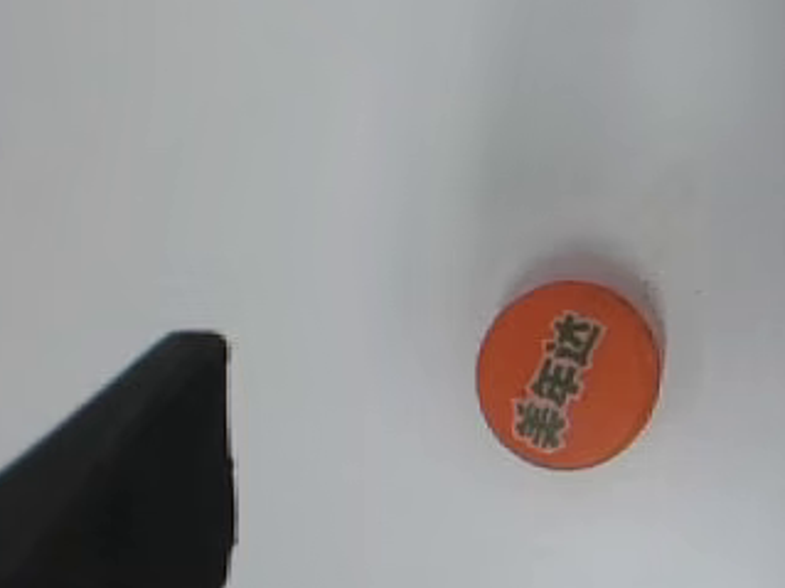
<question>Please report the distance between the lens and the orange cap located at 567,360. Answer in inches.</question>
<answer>approx. 7.4in</answer>
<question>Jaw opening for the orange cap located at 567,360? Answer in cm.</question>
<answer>approx. 2.8cm</answer>
